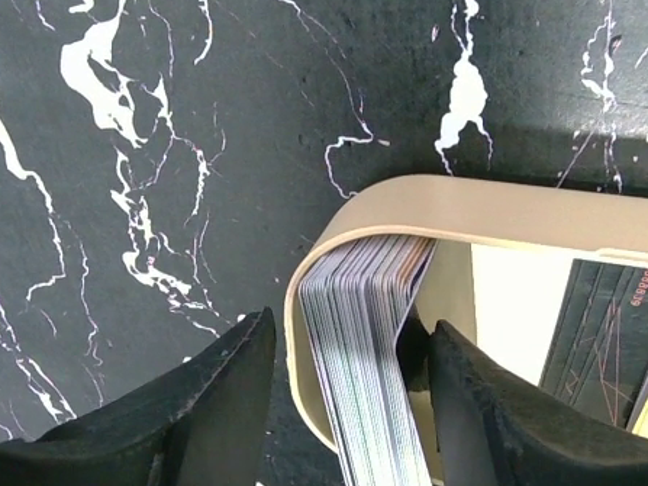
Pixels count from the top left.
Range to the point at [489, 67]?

Maybe 16.0cm.

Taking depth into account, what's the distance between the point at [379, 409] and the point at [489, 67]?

Best guess: 10.1cm.

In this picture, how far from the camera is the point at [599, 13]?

Close to 14.5cm.

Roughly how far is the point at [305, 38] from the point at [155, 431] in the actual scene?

Looks like 13.2cm.

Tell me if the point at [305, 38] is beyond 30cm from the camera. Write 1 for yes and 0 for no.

0

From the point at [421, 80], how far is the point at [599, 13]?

~5.0cm

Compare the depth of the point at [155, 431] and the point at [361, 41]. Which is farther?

The point at [361, 41] is further away.

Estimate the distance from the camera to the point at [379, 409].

About 15.5cm from the camera.

